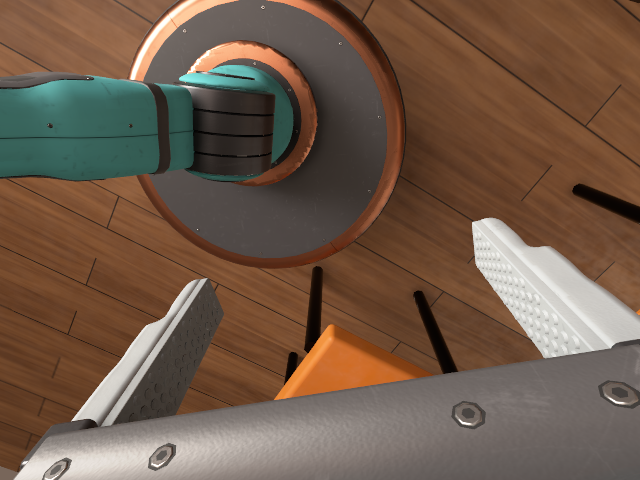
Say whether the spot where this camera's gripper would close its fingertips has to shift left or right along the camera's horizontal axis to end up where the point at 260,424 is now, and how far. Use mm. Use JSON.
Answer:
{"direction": "left", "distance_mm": 18}

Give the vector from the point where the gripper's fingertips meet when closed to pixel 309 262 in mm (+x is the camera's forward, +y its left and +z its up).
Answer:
(695, 33, -40)

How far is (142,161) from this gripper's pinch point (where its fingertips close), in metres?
0.348

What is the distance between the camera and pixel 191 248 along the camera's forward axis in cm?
132.3

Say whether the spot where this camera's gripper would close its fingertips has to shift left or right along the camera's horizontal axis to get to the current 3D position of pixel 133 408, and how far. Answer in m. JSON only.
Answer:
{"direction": "left", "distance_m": 0.059}

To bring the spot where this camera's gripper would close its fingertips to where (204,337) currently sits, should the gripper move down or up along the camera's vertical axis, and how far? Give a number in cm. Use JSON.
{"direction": "down", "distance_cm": 2.5}

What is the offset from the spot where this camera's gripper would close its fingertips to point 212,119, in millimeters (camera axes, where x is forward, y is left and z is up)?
(306, 146, 168)

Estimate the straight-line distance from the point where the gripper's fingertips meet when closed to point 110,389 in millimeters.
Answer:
89

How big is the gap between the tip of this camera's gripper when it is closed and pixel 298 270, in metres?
1.203

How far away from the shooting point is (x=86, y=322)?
147.2 cm

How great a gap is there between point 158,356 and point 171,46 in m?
0.719

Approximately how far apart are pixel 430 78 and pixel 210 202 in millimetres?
757

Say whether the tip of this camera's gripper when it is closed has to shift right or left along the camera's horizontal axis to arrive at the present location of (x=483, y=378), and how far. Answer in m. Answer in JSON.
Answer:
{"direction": "right", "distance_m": 0.019}

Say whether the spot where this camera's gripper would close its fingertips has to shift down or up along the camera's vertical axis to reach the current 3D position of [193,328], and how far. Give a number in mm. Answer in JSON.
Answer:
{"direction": "down", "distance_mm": 20}

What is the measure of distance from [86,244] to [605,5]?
5.965 ft

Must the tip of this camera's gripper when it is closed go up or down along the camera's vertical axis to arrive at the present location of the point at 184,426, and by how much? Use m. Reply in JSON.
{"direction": "down", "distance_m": 0.021}

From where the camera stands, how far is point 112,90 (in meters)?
0.370

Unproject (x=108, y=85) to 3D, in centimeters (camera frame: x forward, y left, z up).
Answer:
(37.1, 21.9, 16.0)

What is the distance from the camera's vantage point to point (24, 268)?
1.378m

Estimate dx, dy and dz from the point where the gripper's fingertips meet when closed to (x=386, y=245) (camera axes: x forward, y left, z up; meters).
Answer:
(1.144, -0.233, -0.007)
